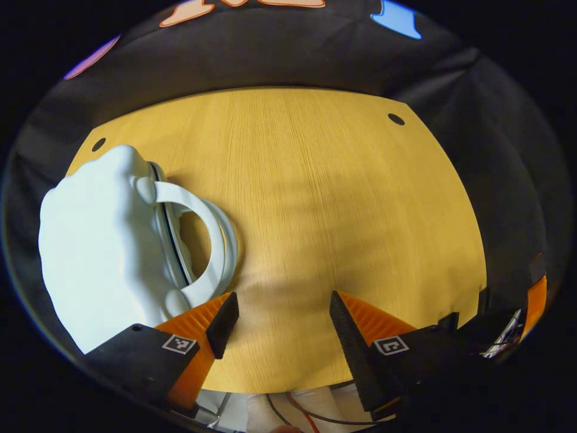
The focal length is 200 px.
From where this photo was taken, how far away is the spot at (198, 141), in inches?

Close to 12.8 inches.

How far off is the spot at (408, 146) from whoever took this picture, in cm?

Close to 41.0 centimeters.

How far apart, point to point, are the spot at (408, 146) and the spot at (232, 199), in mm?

It's about 463 millimeters.

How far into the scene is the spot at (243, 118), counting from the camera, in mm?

Roughly 367 millimeters from the viewpoint.

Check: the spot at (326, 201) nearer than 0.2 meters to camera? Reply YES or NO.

NO.

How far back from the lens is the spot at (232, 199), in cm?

It's roughly 28.7 centimeters from the lens.

